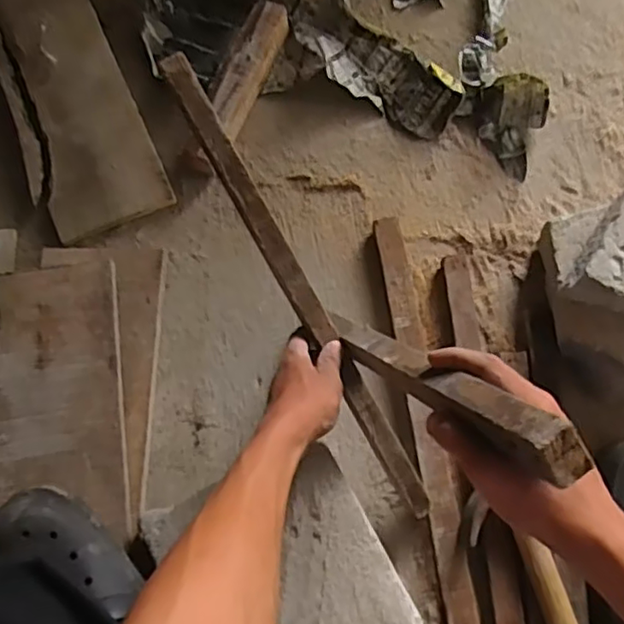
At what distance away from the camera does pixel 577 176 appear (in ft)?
2.60

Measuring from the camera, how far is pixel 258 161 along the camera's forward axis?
810 mm

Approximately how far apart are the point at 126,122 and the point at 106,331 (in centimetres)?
27.6

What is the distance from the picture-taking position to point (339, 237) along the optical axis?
77.7 centimetres

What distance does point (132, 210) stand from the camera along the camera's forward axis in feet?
2.56

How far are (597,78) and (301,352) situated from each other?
0.58m

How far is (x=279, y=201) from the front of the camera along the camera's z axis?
0.79 meters

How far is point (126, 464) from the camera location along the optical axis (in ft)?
2.22

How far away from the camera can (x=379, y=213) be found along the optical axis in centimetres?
78.2

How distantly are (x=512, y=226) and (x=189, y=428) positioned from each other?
456 mm

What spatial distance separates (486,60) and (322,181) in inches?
10.61

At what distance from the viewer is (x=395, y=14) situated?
2.858 feet

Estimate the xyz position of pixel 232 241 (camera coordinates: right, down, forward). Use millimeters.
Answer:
(-98, -88, 782)

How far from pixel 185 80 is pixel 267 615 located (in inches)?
16.88

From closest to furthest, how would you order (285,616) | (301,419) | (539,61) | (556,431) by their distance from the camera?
(556,431) < (301,419) < (285,616) < (539,61)

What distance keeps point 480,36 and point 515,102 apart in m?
0.11

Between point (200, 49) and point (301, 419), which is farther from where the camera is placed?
point (200, 49)

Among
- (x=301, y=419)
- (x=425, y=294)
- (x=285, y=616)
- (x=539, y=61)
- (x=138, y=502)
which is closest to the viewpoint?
(x=301, y=419)

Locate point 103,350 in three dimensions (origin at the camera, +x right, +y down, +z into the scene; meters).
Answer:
(-0.230, 0.042, 0.693)

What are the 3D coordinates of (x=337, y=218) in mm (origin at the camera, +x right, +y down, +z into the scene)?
(31, -117, 784)

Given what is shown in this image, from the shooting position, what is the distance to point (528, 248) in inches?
30.10

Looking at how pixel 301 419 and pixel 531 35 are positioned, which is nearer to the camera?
pixel 301 419

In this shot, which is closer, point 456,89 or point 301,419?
point 301,419
